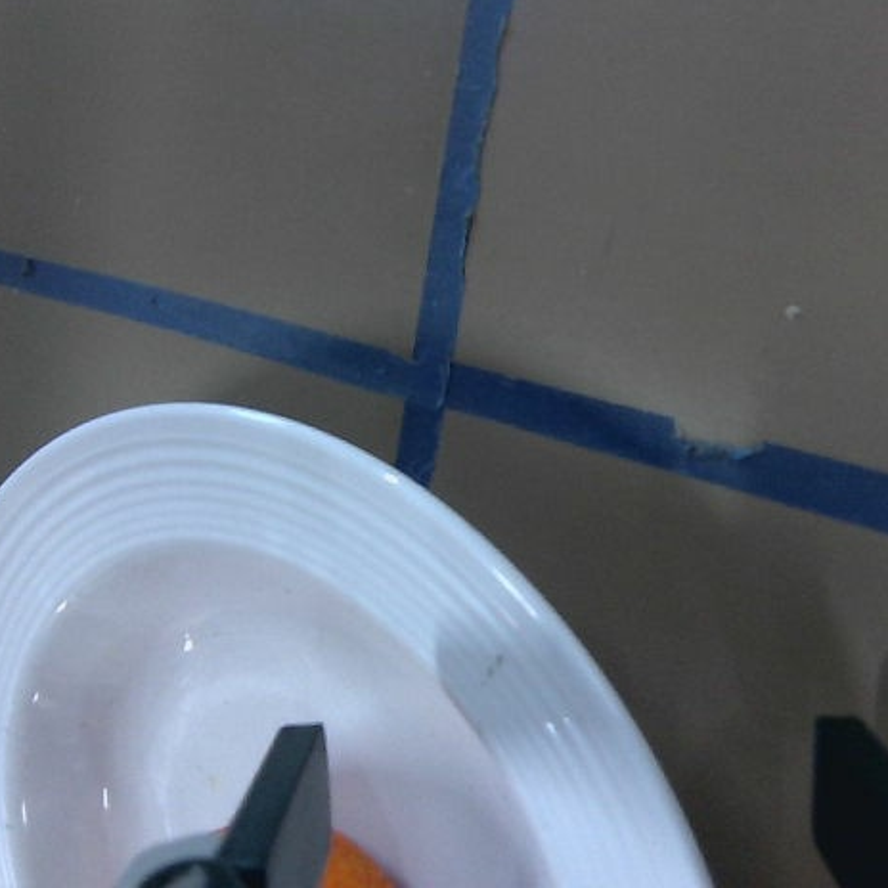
Relative to where the jaws point in the wrist view, the plate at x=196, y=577 is 2 cm up.
To line the gripper up with the plate, it needs to move 8 cm to the left.
Moving straight along its axis, the tool tip reaches the level of the plate after 4 cm.
